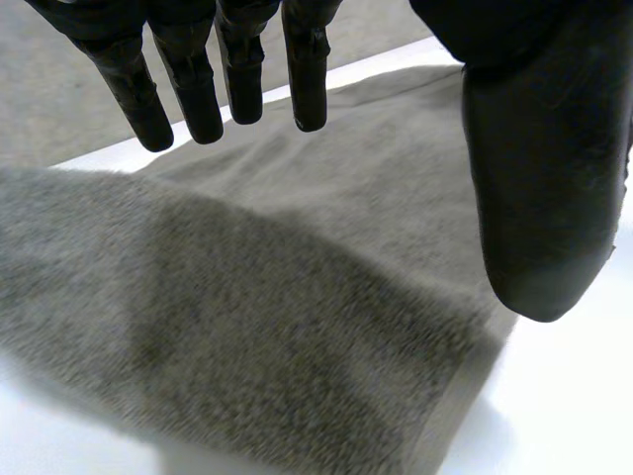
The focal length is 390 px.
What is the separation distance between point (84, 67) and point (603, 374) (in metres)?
0.740

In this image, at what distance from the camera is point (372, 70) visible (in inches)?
29.49

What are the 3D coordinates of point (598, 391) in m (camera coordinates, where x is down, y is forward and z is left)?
(0.094, 0.240, -0.176)

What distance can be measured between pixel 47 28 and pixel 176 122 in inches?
8.48

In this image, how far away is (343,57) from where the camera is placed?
798 mm

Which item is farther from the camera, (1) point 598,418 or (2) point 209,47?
(2) point 209,47

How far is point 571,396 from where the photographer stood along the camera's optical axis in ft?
0.790

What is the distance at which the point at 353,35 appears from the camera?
2.589 ft

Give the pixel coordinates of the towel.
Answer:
(298, 328)

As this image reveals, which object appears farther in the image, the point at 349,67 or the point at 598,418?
the point at 349,67

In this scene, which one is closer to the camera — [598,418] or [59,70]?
[598,418]

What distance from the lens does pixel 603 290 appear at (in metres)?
0.291

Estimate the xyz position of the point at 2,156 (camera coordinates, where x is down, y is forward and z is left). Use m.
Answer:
(-0.129, 0.591, 0.484)

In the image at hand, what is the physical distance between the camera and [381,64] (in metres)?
0.765

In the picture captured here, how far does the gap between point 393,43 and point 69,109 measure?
0.642 metres

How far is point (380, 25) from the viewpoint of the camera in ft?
2.656

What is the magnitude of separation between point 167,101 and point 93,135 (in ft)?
0.439

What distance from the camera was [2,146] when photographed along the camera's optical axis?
0.587 metres
